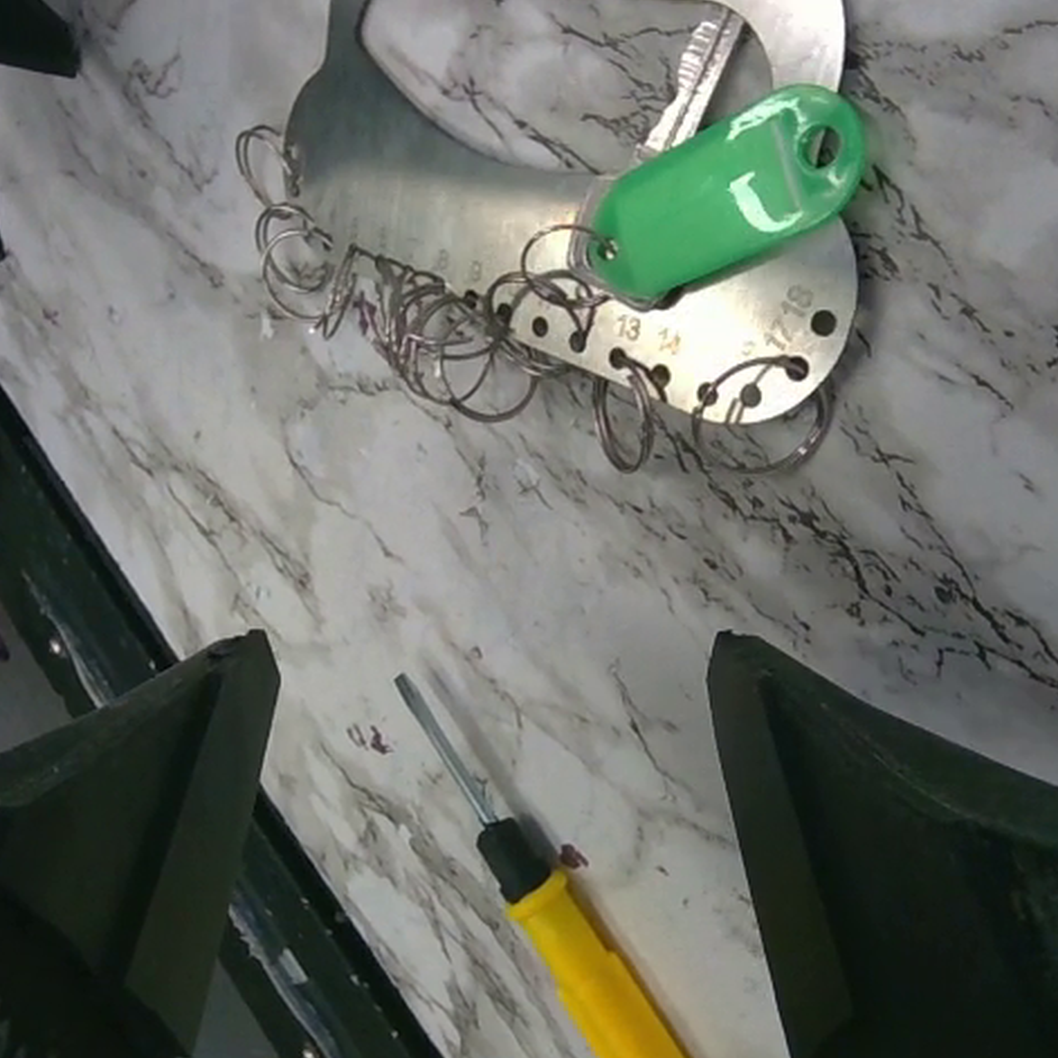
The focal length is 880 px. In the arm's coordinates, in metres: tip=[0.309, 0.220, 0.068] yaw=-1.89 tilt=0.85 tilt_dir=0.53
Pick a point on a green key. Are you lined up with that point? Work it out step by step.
Green key: at (762, 176)
Going straight down, the gripper lands at: (659, 565)
Error right in the image ≈ 0.025 m
Error up in the image ≈ 0.076 m
Image right, in the arm's axes = (cos(yaw), sin(yaw)) = (cos(-1.89), sin(-1.89)) = (-0.314, -0.949)
Image up, in the arm's axes = (-sin(yaw), cos(yaw)) = (0.949, -0.314)
Move = error right × image right + error up × image up = 0.025 × (-0.314, -0.949) + 0.076 × (0.949, -0.314) = (0.064, -0.048) m
Goal = tip + move = (0.309, 0.220) + (0.064, -0.048) = (0.373, 0.172) m
Length of the move = √(0.064² + (-0.048)²) = 0.080 m
Lined up (within 0.02 m)? 0.080 ≥ 0.02, so no
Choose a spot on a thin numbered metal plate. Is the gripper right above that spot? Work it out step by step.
Thin numbered metal plate: at (391, 185)
Going straight down, the gripper lands at: (659, 565)
Error right in the image ≈ -0.070 m
Error up in the image ≈ 0.078 m
Image right, in the arm's axes = (cos(yaw), sin(yaw)) = (cos(-1.89), sin(-1.89)) = (-0.314, -0.949)
Image up, in the arm's axes = (-sin(yaw), cos(yaw)) = (0.949, -0.314)
Move = error right × image right + error up × image up = -0.070 × (-0.314, -0.949) + 0.078 × (0.949, -0.314) = (0.096, 0.042) m
Goal = tip + move = (0.309, 0.220) + (0.096, 0.042) = (0.405, 0.262) m
Length of the move = √(0.096² + 0.042²) = 0.105 m
Lined up (within 0.02 m)? 0.105 ≥ 0.02, so no
